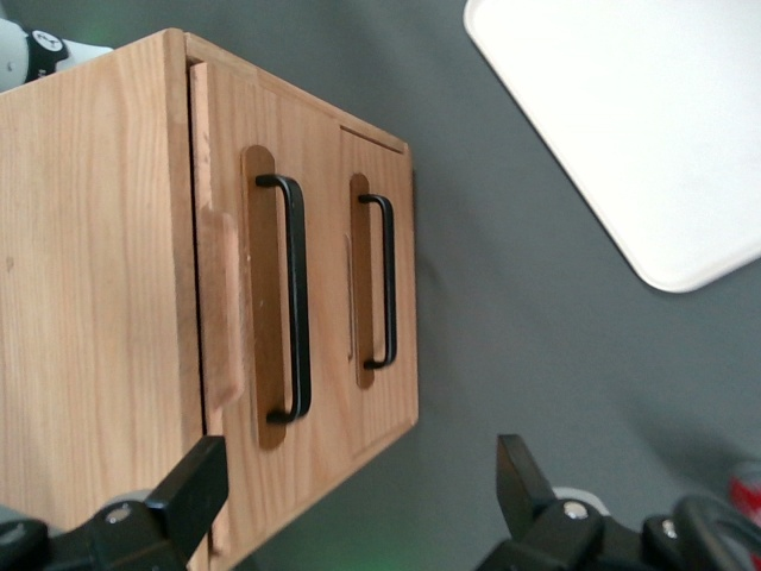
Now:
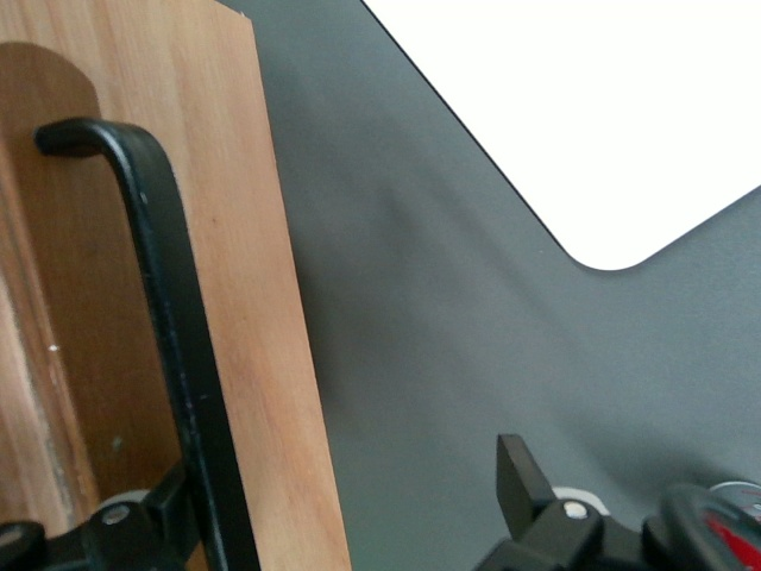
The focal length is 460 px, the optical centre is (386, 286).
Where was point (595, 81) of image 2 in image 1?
[671, 157]
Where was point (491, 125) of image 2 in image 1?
[591, 180]
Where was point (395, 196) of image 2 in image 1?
[509, 224]
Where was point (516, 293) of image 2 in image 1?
[596, 304]
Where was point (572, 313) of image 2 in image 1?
[638, 323]
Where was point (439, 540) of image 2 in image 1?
hidden
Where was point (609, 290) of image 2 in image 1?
[669, 308]
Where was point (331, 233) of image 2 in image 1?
[454, 247]
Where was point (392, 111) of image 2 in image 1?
[516, 163]
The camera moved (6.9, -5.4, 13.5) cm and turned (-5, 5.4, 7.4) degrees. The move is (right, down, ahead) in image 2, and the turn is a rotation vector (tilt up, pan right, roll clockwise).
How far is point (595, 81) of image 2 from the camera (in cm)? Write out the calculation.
Same point in image 1: (671, 157)
Lens distortion: small
With the camera's turn undone = (671, 157) rotated by (5, -5.4, -7.4) degrees = (601, 88)
Disparity in y = 88 - 81 = 7 px, too small to triangulate
Estimated depth: about 30.3 cm
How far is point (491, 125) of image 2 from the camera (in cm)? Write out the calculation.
Same point in image 1: (591, 180)
Lens distortion: small
With the camera's turn undone = (591, 180) rotated by (5, -5.4, -7.4) degrees = (528, 119)
Disparity in x = 528 - 491 = 37 px
Pixels from centre = 528 - 386 = 142 px
Depth = (focal length * move right - pixels from centre * move ahead) / disparity = (460 * 6.9 - 142 * 13.5) / 37 = (3174 - 1917) / 37 = 1257 / 37 = 34.0 cm
